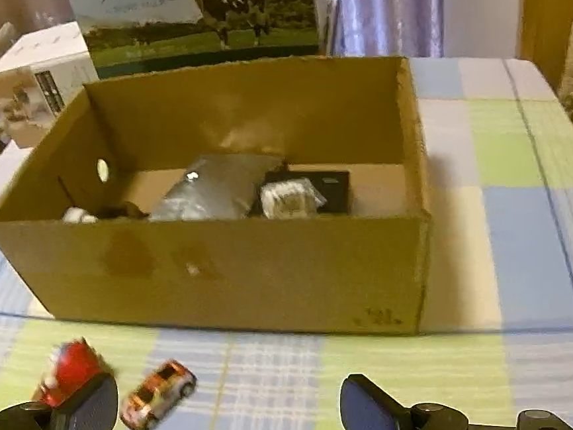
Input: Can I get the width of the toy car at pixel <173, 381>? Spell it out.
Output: three centimetres
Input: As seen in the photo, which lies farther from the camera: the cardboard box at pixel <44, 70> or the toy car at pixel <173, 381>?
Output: the cardboard box
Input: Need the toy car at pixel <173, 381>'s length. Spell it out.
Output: six centimetres
